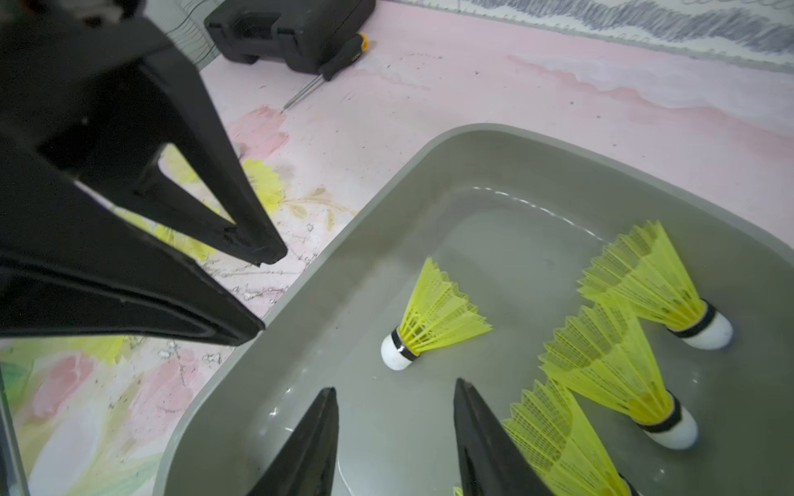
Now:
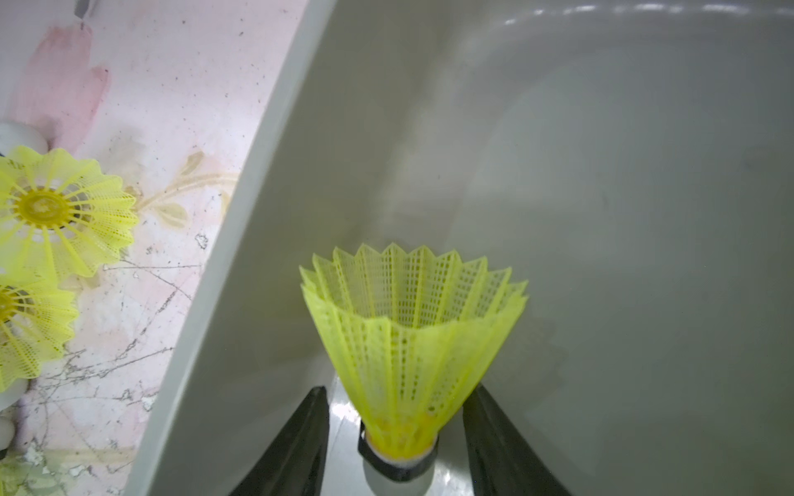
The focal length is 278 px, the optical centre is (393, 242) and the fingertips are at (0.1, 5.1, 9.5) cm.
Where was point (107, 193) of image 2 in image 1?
[266, 189]
